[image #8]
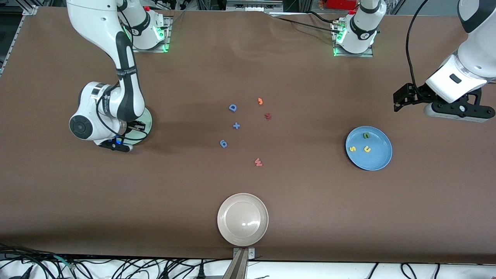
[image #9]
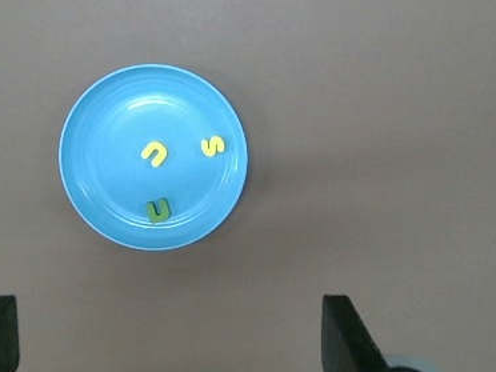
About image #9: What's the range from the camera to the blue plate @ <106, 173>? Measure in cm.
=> approx. 55.8 cm
